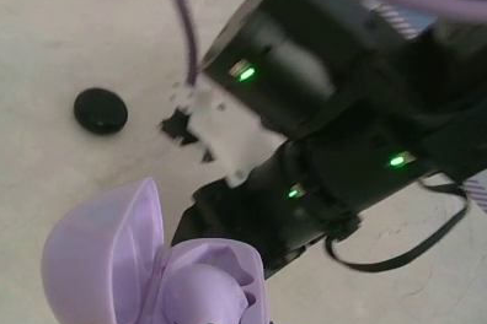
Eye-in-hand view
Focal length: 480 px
Is the round black disc at column 101, row 109 more than 20 millimeters wide, edge to edge?
yes

Measure the lid at column 103, row 248 to the round black disc at column 101, row 109, straight line.
376 millimeters

Need depth of the lid at column 103, row 248 from the camera.
69 millimeters

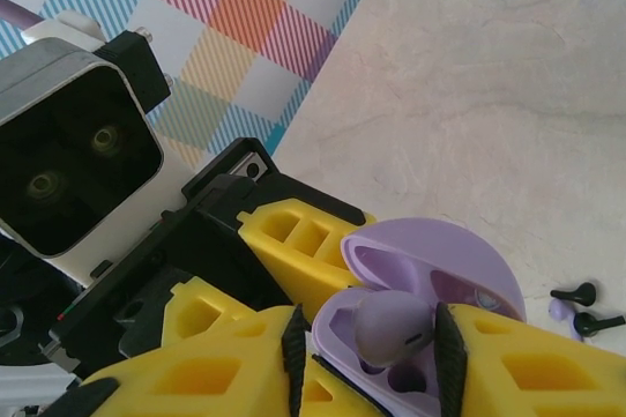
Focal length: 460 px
Measure the black earbud at column 587, row 324 to the lavender earbud at column 394, row 322, straight line.
275 millimeters

Need depth of the lavender earbud at column 394, row 322 from the camera.
88 millimeters

